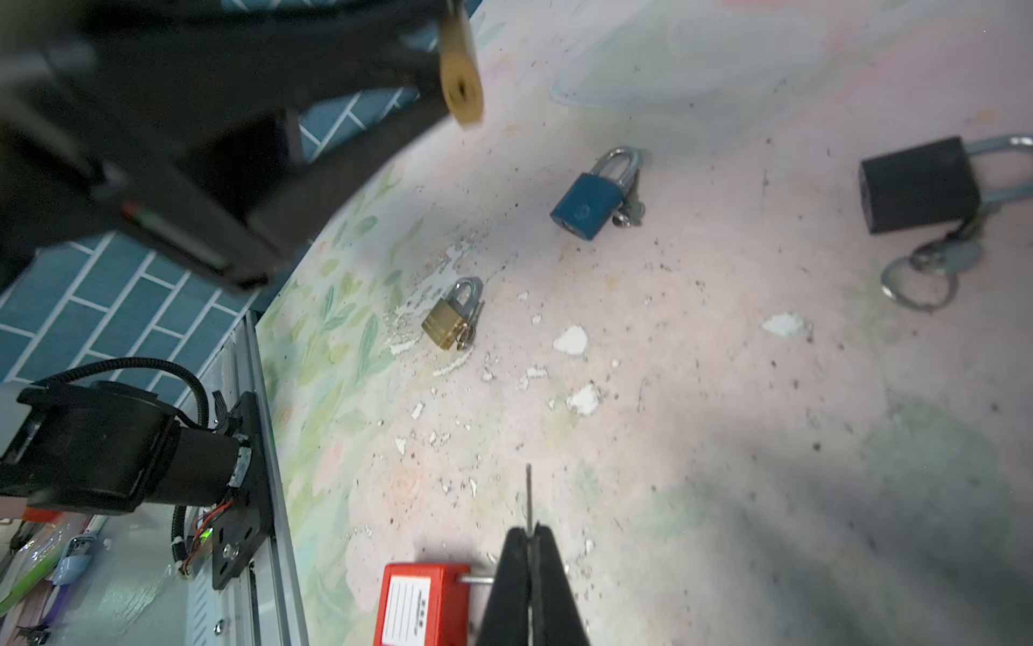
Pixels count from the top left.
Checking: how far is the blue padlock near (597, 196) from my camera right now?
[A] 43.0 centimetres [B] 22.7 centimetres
B

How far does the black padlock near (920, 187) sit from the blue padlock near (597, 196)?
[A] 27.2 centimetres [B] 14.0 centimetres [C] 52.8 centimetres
B

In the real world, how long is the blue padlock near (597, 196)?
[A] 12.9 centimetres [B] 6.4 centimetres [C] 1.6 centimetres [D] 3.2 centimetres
B

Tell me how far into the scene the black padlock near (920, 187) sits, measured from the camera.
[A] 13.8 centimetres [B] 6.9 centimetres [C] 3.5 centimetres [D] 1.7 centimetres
A

